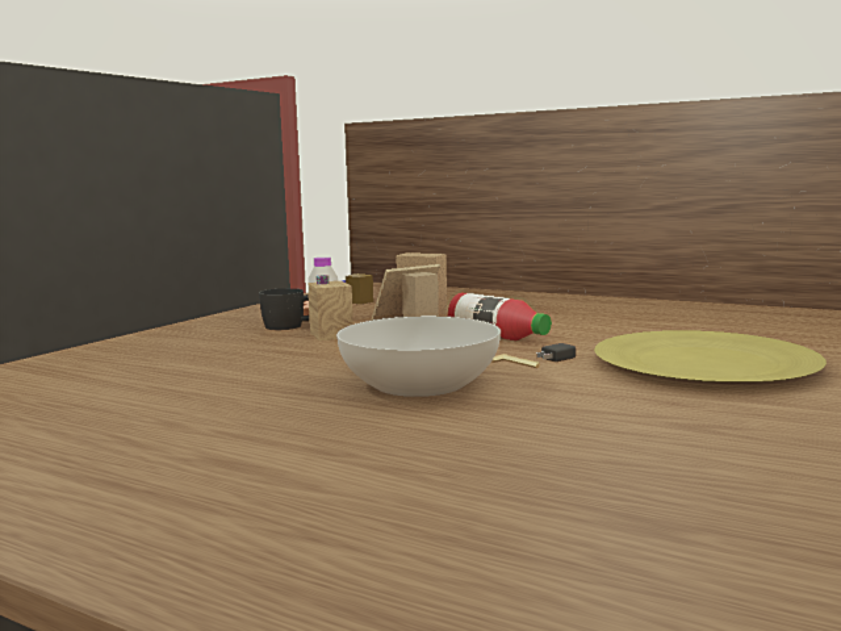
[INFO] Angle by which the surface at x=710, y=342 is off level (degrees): 10
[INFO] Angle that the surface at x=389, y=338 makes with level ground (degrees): 66
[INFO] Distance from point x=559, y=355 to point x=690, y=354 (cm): 17
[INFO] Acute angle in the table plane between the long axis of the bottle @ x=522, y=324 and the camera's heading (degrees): 44
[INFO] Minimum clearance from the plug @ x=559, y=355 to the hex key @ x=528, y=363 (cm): 2
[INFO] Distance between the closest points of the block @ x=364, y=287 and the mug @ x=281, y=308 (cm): 19
